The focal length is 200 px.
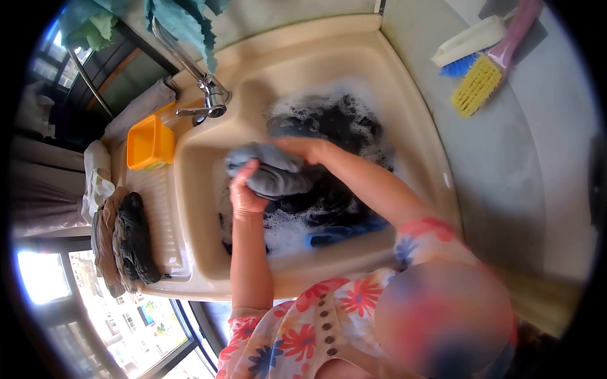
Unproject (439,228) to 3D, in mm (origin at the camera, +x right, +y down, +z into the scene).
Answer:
(172, 60, 206)

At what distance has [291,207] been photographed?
0.477 metres

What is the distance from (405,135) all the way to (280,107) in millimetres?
338

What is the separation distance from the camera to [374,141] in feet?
1.580

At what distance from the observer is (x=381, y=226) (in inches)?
18.13

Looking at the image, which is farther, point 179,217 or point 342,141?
point 342,141

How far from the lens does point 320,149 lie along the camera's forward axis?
0.351 m

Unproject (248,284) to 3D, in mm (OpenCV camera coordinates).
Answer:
(-104, 181, 304)

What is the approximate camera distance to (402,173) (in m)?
0.436

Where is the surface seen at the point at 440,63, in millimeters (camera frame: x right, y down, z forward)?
(194, -173, 193)

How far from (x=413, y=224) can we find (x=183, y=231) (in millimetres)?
474

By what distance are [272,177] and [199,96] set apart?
37.5cm

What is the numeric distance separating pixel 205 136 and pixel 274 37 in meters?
0.307

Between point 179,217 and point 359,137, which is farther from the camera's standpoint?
point 359,137

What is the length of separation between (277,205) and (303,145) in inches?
8.12

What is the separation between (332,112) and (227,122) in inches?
10.90

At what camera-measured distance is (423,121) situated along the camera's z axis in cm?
35.1

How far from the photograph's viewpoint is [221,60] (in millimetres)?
399

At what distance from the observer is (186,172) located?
0.404 meters

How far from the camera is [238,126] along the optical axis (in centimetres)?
40.4
